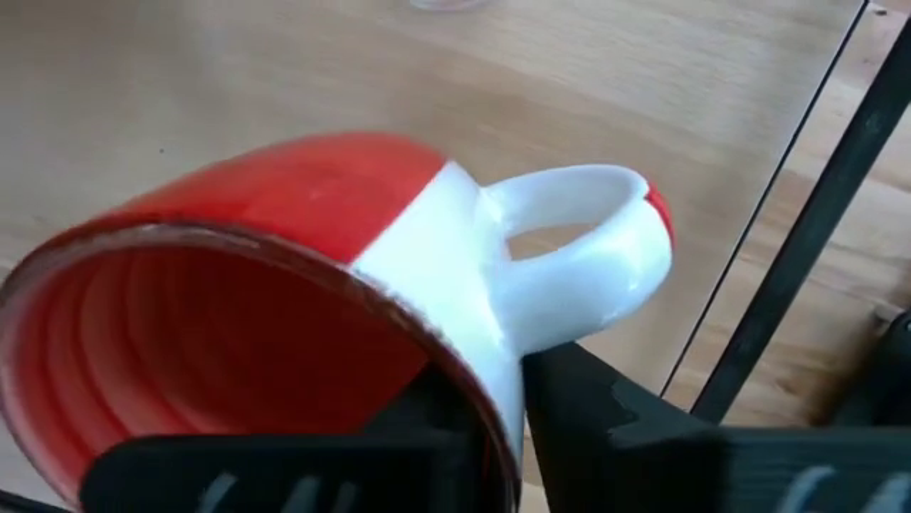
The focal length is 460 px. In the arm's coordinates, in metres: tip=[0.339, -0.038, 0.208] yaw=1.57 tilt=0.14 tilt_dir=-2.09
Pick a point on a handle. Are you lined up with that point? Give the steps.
Handle: at (564, 291)
Going straight down, the gripper lands at: (510, 335)
Gap right in the picture ≈ 0.010 m
Gap up in the picture ≈ 0.021 m
Picture right, in the arm's axes = (cos(yaw), sin(yaw)) = (cos(1.57), sin(1.57)) = (0.001, 1.000)
Picture up, in the arm's axes = (-sin(yaw), cos(yaw)) = (-1.000, 0.001)
Move = gap right * picture right + gap up * picture up = 0.010 * (0.001, 1.000) + 0.021 * (-1.000, 0.001) = (-0.021, 0.010) m
Target = tip + move = (0.339, -0.038) + (-0.021, 0.010) = (0.318, -0.028) m
Length of the move = sqrt((-0.021)^2 + 0.010^2) = 0.023 m
Lined up (within 0.02 m)? 0.023 >= 0.02, so no
